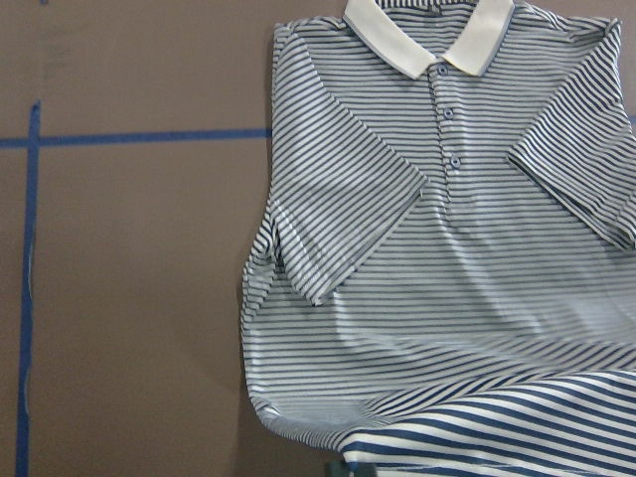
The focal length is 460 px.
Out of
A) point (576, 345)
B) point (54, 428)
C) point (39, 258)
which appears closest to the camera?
point (54, 428)

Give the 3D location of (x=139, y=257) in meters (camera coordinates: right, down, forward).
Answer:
(-0.161, 0.015, 0.416)

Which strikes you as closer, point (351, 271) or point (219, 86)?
point (351, 271)

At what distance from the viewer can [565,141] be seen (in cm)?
48.7

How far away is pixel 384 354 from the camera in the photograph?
16.44 inches

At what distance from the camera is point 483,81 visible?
1.618 feet

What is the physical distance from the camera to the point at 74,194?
1.386 ft

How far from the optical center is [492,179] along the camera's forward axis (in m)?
0.466

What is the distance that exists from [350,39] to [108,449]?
1.474ft

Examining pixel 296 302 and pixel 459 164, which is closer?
pixel 296 302

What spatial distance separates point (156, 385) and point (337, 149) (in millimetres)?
272

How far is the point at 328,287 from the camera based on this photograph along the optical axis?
42.6 cm

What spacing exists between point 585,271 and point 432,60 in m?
0.265

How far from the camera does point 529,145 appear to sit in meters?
0.478

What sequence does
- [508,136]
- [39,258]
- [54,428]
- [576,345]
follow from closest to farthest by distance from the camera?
[54,428], [39,258], [576,345], [508,136]

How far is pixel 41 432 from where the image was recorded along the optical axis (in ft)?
1.236

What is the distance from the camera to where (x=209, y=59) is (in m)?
0.466

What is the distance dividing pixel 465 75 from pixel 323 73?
6.00 inches

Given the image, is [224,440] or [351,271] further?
[351,271]

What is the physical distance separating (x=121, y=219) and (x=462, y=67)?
0.378 metres

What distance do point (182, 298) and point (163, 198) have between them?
9.6cm

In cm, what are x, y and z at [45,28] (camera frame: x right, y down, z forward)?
(-27.1, -21.1, 45.5)

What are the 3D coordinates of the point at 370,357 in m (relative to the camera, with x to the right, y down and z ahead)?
(0.047, 0.104, 0.416)
